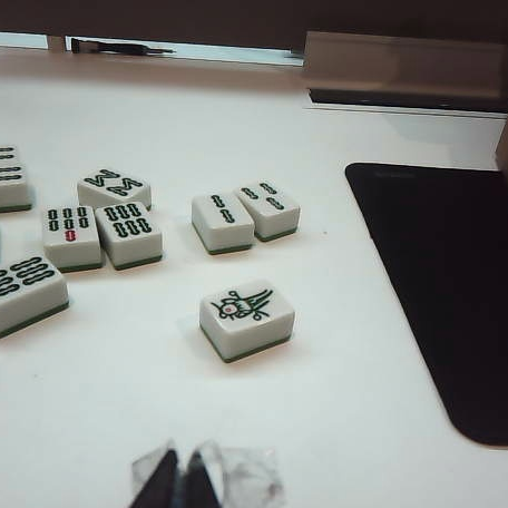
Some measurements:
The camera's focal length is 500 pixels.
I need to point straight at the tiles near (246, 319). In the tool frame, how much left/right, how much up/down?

It's 1.6 cm right and 7.2 cm down.

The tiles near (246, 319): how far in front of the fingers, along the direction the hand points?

15.4 cm more.

